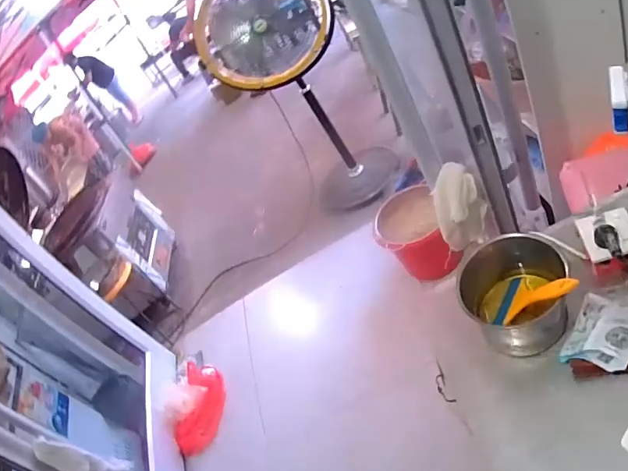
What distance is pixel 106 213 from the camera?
7.739 ft

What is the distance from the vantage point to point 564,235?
691mm

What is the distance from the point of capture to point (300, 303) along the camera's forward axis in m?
2.073

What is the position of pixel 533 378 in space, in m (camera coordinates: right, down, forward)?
(0.302, 0.198, 0.595)

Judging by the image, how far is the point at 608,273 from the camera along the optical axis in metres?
0.630

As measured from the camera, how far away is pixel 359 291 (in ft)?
6.304

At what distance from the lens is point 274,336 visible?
2.027 m

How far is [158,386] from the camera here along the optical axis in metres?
1.948

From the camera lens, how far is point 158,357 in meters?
2.081

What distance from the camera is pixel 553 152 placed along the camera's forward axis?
1.148m
